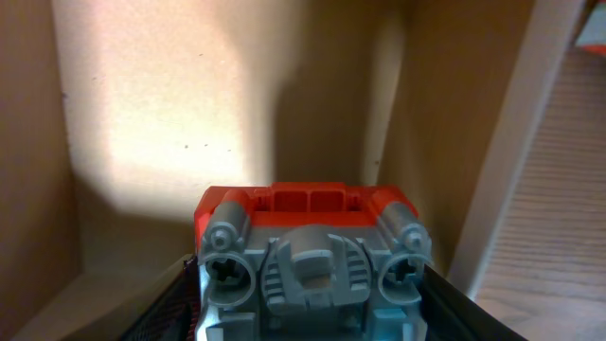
How far off is the spot at [26, 195] from whoever took this picture? Measure in centimetres. Roughly is fine. Tell me briefly.
The depth is 15cm.
What's the straight distance from the spot at [312, 154] over to the spot at [289, 225]? Measure in centimetres. Roughly is fine. Tell me briefly.
They're about 10cm apart.
Give the depth of the spot at [175, 104] relative to the camera. Measure in centimetres. Roughly is fine. Tell me briefly.
About 17cm from the camera.
what is distance between the spot at [26, 195] and the spot at [376, 233]
Measure in centimetres. Roughly is fine. Tell me briefly.
roughly 17cm
